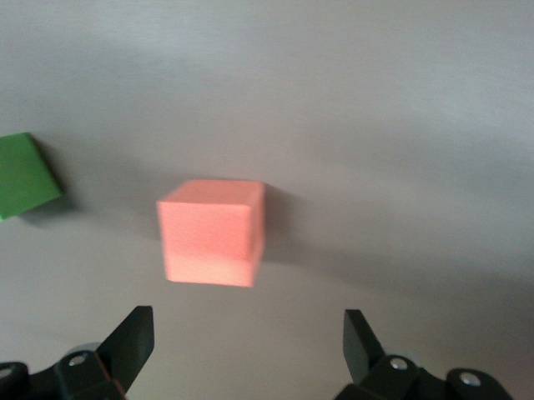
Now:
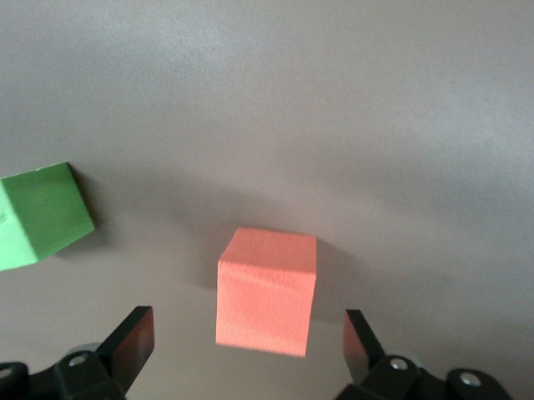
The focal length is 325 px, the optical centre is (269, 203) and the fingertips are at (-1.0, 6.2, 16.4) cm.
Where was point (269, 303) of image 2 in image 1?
[210, 235]
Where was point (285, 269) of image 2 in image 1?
[223, 205]
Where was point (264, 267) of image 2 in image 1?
[203, 204]
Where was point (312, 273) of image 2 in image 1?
[247, 206]
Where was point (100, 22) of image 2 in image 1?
out of view
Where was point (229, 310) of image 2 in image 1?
[175, 245]
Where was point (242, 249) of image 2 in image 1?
[188, 194]
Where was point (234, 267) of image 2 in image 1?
[175, 206]
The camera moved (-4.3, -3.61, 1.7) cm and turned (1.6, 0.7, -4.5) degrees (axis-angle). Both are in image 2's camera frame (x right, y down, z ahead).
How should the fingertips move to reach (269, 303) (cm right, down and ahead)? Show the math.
In image 1: (210, 235)
Lens distortion: small
Without the rotation = (210, 235) rotated by (-1.6, -0.7, 4.5) degrees = (203, 239)
Shift in x = 203 - 269 = -66 px
Pixels from centre = 203 - 269 = -66 px
Depth = (focal length * move right - pixels from centre * move ahead) / shift = (325 * (-4.3) - (-66) * 1.7) / (-66) = (-1397.5 - (-112.2)) / (-66) = -1285.3 / (-66) = 19.5 cm
Right of the camera = (x - centre x) * depth / focal length = (269 - 269) * 19.5 / 325 = 0.0 cm
Down from the camera = (y - centre y) * depth / focal length = (303 - 203) * 19.5 / 325 = 6.0 cm
Offset = (right, down, depth) - fingertips = (0.0, 6.0, 19.5) - (-1.0, 6.2, 16.4) = (1.0, -0.2, 3.1) cm
Is that point where the fingertips would close? no
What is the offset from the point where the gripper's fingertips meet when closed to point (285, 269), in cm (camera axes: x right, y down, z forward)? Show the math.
In image 1: (223, 205)
Lens distortion: small
Without the rotation = (223, 205) rotated by (-1.6, -0.7, 4.5) degrees = (219, 210)
Shift in x = 219 - 285 = -66 px
Pixels from centre = 219 - 269 = -50 px
Depth = (focal length * move right - pixels from centre * move ahead) / shift = (325 * (-4.3) - (-50) * 1.7) / (-66) = (-1397.5 - (-85)) / (-66) = -1312.5 / (-66) = 19.9 cm
Right of the camera = (x - centre x) * depth / focal length = (285 - 269) * 19.9 / 325 = 1.0 cm
Down from the camera = (y - centre y) * depth / focal length = (269 - 203) * 19.9 / 325 = 4.0 cm
Offset = (right, down, depth) - fingertips = (1.0, 4.0, 19.9) - (-1.0, 6.2, 16.4) = (2.0, -2.2, 3.5) cm
Is that point where the fingertips would close? no
